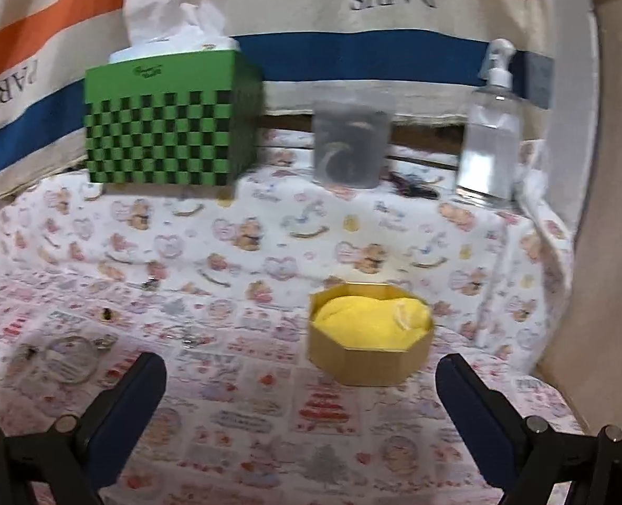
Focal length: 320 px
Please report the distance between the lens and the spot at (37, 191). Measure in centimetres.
31.6
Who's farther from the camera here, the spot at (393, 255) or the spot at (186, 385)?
spot at (393, 255)
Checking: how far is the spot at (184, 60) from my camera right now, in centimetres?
23.6
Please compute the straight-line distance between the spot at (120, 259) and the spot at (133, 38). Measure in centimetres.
28.2
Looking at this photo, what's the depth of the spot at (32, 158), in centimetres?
29.2
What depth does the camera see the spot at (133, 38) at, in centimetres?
28.6
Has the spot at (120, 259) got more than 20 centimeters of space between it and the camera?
yep
